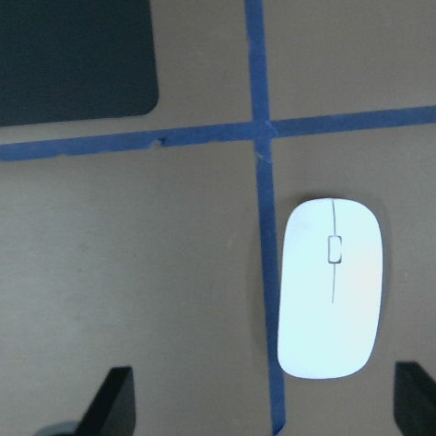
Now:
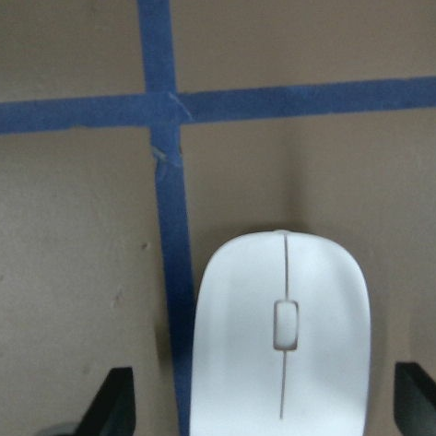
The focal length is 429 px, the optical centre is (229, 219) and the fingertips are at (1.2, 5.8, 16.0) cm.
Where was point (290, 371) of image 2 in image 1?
[338, 275]
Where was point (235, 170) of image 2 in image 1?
[302, 163]
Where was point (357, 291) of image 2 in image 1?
[374, 232]
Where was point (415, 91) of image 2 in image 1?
[405, 116]
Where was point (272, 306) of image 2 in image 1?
[326, 239]
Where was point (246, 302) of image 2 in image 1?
[311, 237]
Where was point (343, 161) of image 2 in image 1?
[364, 157]
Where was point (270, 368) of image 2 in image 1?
[326, 273]
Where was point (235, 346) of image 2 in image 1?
[305, 263]
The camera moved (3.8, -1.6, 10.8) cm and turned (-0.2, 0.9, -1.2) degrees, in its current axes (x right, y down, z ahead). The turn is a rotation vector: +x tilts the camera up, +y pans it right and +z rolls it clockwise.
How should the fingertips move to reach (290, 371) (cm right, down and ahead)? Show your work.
Match in image 1: (338, 275)
Lens distortion: small
Corrected for the turn = (338, 275) rotated by (0.2, -0.9, 1.2) degrees = (330, 275)
Shift in y = 275 - 371 = -96 px
Pixels from centre = 275 - 219 = 56 px
Depth = (focal length × move down - pixels from centre × move ahead) / shift = (429 × (-1.6) - 56 × 10.8) / (-96) = (-686.4 - 604.8) / (-96) = -1291.2 / (-96) = 13.5 cm
Right of the camera = (x - centre x) × depth / focal length = (290 - 229) × 13.5 / 429 = 1.9 cm
Down from the camera = (y - centre y) × depth / focal length = (371 - 219) × 13.5 / 429 = 4.8 cm
From the fingertips = (right, down, depth) - fingertips = (1.9, 4.8, 13.5) - (1.2, 5.8, 16.0) = (0.7, -1.0, -2.5) cm
If I closed now, would that point be between the fingertips? maybe
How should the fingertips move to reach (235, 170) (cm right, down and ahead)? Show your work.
Match in image 1: (302, 163)
Lens distortion: small
Corrected for the turn = (302, 163) rotated by (0.2, -0.9, 1.2) degrees = (296, 163)
Shift in x = 296 - 235 = 61 px
Pixels from centre = 296 - 229 = 67 px
Depth = (focal length × move right - pixels from centre × move ahead) / shift = (429 × 3.8 - 67 × 10.8) / 61 = (1630.2 - 723.6) / 61 = 906.6 / 61 = 14.9 cm
Right of the camera = (x - centre x) × depth / focal length = (235 - 229) × 14.9 / 429 = 0.2 cm
Down from the camera = (y - centre y) × depth / focal length = (170 - 219) × 14.9 / 429 = -1.7 cm
From the fingertips = (right, down, depth) - fingertips = (0.2, -1.7, 14.9) - (1.2, 5.8, 16.0) = (-1.0, -7.5, -1.1) cm
If I closed now, would that point be between the fingertips? no
